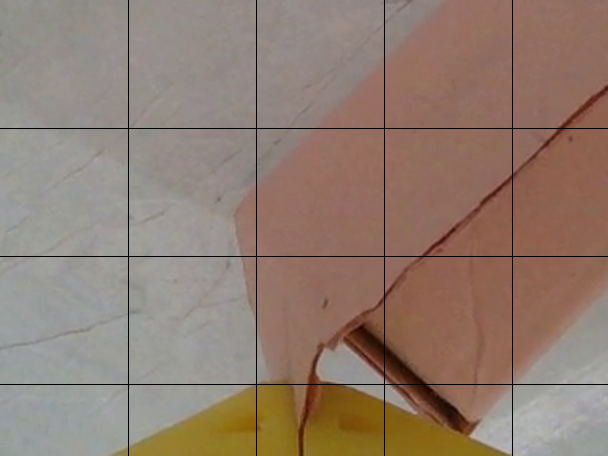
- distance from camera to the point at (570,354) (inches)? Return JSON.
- {"estimate_in": 8.4}
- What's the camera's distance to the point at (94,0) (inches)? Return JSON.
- {"estimate_in": 8.0}
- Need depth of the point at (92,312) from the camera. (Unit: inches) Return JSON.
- {"estimate_in": 8.3}
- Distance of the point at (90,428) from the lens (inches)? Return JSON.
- {"estimate_in": 8.4}
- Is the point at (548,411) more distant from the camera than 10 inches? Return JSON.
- {"estimate": false}
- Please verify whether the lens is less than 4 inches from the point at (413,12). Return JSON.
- {"estimate": false}
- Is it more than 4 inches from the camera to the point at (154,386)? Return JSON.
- {"estimate": true}
